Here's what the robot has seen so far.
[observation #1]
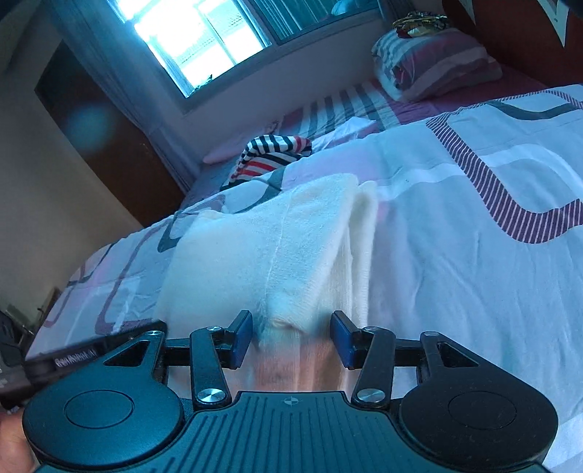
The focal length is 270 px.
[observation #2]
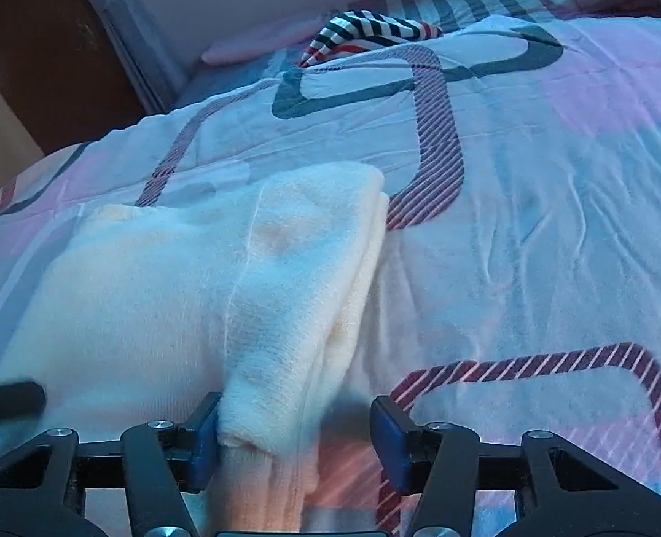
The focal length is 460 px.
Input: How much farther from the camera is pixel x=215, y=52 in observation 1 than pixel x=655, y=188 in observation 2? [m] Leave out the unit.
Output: 1.342
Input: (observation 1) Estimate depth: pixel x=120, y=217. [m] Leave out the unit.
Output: 2.334
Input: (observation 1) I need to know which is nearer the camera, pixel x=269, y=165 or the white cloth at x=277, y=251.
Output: white cloth at x=277, y=251
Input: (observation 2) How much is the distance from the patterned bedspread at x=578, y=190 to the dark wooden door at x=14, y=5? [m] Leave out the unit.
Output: 2.419
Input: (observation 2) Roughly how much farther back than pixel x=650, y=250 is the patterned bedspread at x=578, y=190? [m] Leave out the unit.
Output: 0.037
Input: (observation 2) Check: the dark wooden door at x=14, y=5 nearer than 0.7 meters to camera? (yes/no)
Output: no
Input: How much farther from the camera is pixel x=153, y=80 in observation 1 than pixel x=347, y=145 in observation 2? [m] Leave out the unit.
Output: 1.241
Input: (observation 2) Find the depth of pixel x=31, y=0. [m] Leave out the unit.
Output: 1.509
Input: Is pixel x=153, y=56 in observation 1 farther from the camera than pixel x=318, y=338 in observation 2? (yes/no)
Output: yes
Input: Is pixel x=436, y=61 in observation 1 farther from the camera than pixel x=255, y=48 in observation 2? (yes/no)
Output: no
